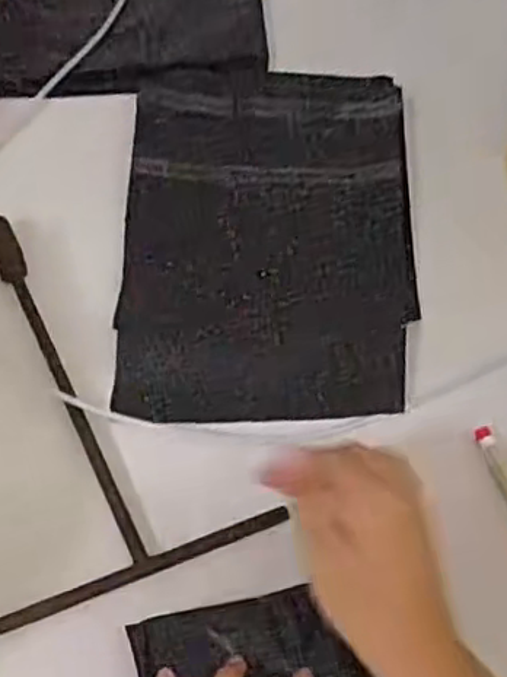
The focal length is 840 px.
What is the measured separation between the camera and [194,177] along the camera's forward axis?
25.97 inches

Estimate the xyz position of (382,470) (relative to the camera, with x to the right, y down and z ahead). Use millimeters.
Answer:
(62, 65, 417)

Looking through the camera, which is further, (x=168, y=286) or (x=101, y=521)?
(x=168, y=286)

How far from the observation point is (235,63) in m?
0.735

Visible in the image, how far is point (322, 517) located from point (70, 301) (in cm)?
26.3

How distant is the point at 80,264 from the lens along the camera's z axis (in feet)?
1.971

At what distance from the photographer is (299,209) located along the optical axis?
24.86 inches

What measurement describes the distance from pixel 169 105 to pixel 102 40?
0.113 metres

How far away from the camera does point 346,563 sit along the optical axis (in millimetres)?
393

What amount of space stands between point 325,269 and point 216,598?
24.2 cm

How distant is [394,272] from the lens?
1.966 feet

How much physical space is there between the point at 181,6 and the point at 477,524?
52.3 centimetres

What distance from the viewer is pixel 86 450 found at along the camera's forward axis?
513 millimetres

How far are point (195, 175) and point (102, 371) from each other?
18.9 cm

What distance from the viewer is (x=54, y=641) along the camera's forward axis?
0.435 metres

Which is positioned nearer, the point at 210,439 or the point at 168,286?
the point at 210,439

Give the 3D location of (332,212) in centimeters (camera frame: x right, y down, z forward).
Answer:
(5.4, -8.7, 62.9)

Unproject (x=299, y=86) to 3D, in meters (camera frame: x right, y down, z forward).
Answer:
(0.033, -0.196, 0.716)

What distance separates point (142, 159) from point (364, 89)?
18.5 centimetres

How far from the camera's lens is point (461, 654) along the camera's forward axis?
0.381 metres
